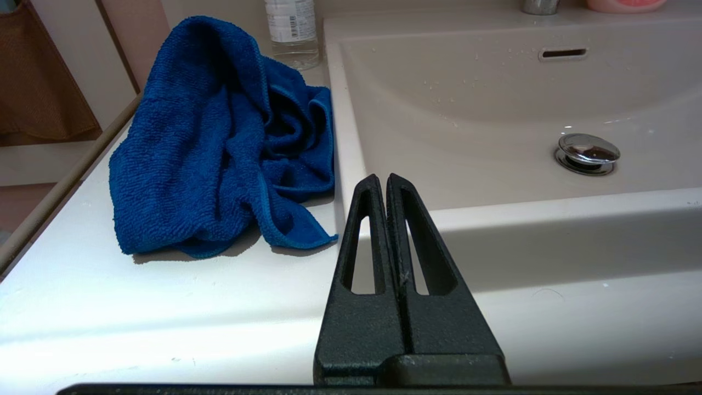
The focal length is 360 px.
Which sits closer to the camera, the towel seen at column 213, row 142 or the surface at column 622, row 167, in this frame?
the towel seen at column 213, row 142
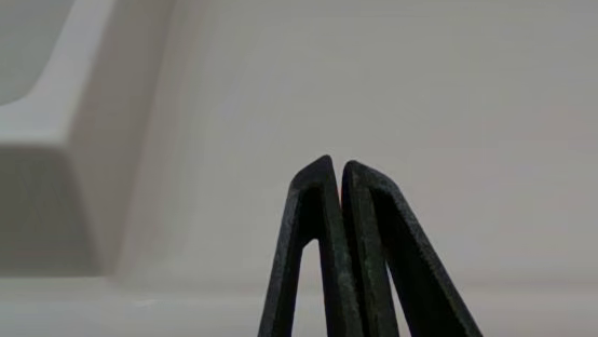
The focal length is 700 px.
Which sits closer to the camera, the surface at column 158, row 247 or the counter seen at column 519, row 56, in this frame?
the surface at column 158, row 247
